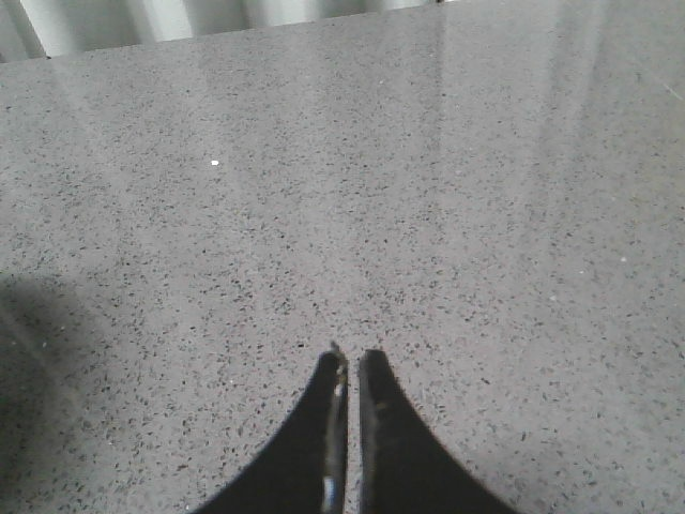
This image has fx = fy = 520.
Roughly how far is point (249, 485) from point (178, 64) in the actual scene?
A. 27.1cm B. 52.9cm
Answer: B.
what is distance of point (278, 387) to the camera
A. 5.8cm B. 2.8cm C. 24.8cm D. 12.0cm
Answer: C.
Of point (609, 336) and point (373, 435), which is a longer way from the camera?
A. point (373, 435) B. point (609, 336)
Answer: B.
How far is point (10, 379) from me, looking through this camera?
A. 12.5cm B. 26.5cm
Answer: B.
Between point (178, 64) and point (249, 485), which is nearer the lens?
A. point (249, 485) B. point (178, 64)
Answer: A.
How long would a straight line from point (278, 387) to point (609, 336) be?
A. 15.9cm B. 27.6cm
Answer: A.
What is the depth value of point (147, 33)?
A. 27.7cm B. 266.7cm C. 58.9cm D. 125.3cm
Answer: C.
